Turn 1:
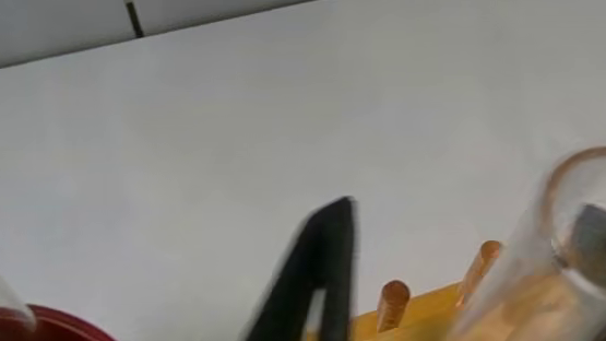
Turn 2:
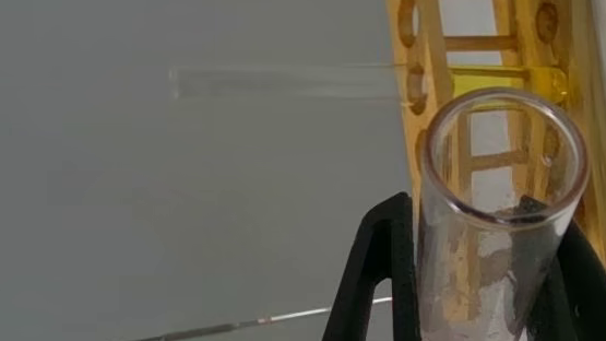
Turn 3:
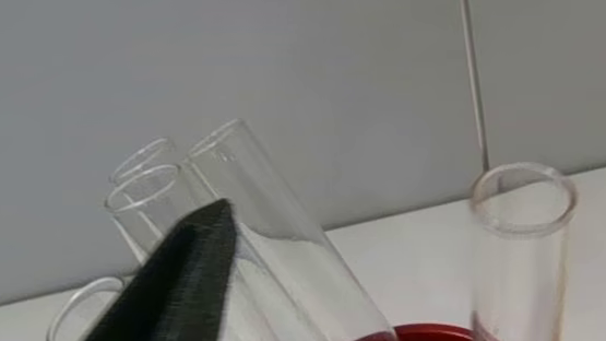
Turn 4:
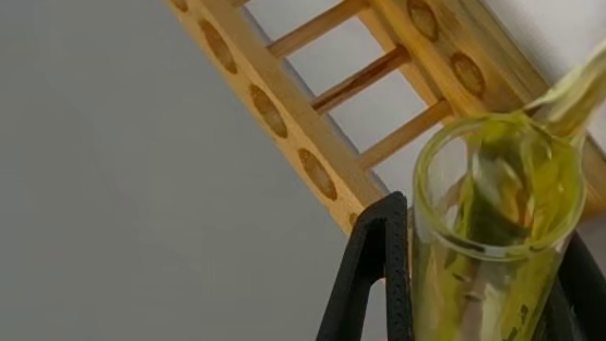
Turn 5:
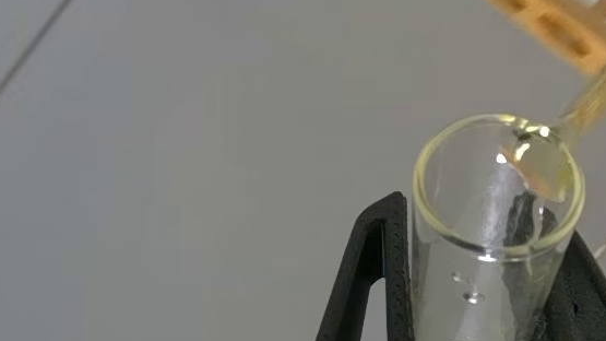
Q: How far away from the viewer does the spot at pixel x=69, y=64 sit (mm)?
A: about 531 millimetres
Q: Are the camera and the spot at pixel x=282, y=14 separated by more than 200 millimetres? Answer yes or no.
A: yes
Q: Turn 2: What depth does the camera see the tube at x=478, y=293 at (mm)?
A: about 104 millimetres
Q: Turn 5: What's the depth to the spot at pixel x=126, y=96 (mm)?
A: about 516 millimetres
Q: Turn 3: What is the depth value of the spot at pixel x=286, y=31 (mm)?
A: about 315 millimetres
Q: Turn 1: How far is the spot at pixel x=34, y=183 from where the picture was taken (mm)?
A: about 290 millimetres
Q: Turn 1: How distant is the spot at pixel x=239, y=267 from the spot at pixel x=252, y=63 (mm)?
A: about 95 millimetres
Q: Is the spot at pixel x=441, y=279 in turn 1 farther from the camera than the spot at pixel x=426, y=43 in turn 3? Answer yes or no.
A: no
